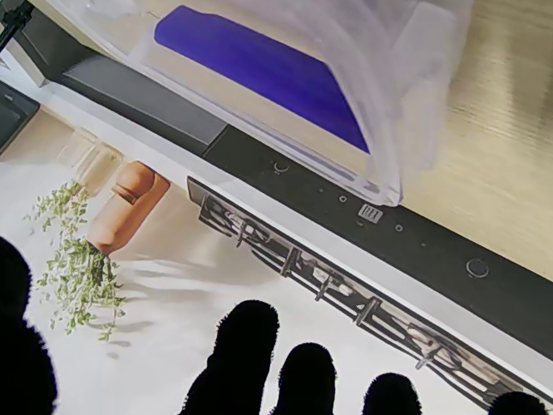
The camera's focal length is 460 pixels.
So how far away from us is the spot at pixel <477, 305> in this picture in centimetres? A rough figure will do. about 48 centimetres
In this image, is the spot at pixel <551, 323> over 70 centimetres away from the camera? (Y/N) N
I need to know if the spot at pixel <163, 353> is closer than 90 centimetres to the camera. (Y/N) Y
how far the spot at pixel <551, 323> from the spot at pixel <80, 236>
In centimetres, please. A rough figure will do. about 67 centimetres
